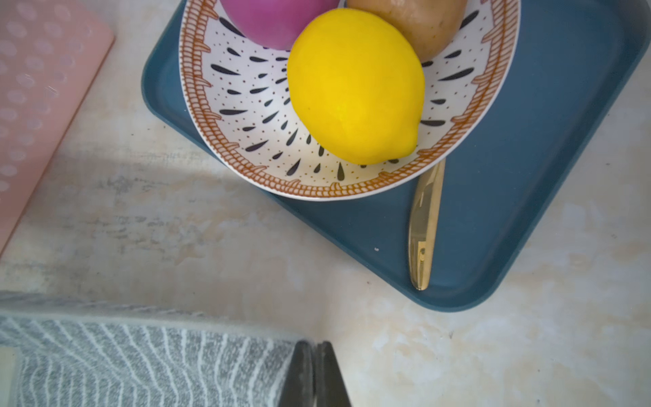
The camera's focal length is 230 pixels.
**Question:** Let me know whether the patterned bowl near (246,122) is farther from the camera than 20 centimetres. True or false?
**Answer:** False

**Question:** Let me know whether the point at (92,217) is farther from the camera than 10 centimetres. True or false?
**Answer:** True

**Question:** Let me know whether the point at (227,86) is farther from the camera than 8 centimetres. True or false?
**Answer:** True

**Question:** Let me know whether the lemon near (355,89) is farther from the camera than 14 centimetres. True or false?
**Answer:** False

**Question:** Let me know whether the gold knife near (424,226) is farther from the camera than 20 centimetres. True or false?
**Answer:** False

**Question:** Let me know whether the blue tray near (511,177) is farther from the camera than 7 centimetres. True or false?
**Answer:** True

